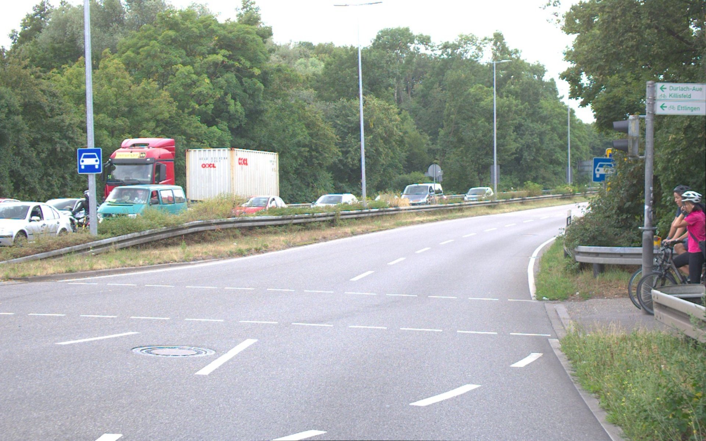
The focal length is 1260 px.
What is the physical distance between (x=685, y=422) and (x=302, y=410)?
116 inches

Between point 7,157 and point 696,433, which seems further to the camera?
point 7,157

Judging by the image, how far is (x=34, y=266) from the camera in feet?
78.4

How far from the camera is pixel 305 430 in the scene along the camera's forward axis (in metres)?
8.77

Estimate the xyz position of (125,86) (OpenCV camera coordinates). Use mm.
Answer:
(-13832, -7917, 77516)

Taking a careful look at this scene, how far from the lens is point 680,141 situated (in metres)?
23.4

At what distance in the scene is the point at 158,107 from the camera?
256ft

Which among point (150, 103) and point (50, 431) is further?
point (150, 103)

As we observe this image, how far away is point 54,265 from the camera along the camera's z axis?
24487mm

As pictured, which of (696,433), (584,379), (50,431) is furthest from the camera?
(584,379)

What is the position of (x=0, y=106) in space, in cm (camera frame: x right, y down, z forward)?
(-1613, -501, 5808)

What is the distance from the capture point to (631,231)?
962 inches

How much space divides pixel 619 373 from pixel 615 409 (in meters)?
0.41

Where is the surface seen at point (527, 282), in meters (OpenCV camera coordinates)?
(3.64, 1.35, 25.93)

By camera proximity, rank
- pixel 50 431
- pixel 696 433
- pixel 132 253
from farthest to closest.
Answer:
pixel 132 253
pixel 50 431
pixel 696 433

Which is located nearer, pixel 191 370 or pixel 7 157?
pixel 191 370

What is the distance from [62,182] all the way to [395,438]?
190 feet

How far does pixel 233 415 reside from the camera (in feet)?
30.0

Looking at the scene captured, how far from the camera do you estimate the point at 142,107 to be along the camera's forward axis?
7687 cm

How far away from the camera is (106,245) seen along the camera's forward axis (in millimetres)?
29696

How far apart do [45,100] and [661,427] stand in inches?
2267

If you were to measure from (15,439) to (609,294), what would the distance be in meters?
15.2

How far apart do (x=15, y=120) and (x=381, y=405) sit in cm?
5139
